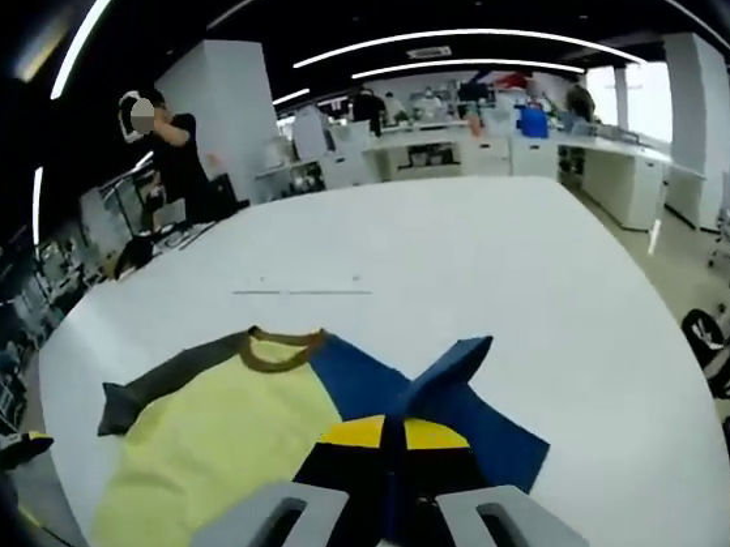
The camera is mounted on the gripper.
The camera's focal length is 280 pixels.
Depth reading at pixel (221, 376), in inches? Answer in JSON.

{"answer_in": 12.3}

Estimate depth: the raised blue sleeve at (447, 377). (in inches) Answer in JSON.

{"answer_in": 4.9}

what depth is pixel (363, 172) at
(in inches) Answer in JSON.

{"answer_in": 89.6}

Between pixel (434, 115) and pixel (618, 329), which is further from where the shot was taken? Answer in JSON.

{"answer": "pixel (434, 115)"}

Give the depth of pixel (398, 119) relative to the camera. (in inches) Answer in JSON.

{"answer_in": 188.4}

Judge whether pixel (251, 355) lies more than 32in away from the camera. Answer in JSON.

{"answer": false}

